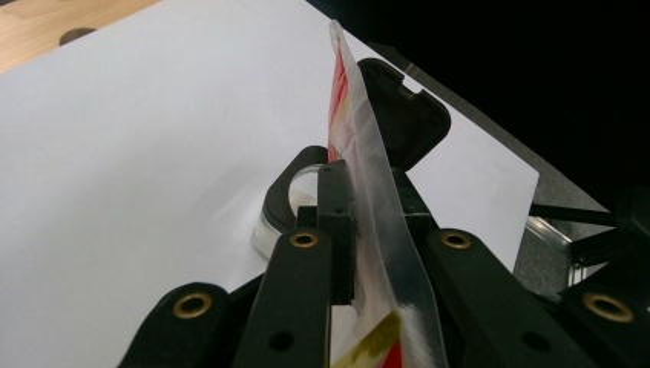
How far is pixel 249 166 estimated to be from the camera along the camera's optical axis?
323 mm

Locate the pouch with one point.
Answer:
[368, 207]

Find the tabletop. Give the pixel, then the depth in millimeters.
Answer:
(140, 154), 294 millimeters

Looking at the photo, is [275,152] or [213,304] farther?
[275,152]

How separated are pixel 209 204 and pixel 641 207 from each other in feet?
1.476

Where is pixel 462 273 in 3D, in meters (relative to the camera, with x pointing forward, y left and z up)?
(0.065, -0.027, -0.018)

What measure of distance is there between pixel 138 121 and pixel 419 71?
111.3 centimetres

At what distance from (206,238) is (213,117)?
127 millimetres

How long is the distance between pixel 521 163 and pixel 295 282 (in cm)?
47.2

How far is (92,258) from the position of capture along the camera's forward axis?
0.246m

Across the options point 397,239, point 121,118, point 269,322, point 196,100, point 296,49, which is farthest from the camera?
point 296,49

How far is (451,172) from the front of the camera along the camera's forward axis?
15.75 inches

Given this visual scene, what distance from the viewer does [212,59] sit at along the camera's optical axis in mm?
367

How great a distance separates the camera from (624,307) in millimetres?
61

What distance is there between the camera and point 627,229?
356 millimetres

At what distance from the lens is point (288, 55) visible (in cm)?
40.5

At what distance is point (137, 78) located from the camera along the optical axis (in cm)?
32.6

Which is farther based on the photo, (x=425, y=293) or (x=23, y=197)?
(x=23, y=197)

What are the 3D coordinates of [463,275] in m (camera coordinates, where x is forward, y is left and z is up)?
(0.065, -0.027, -0.018)
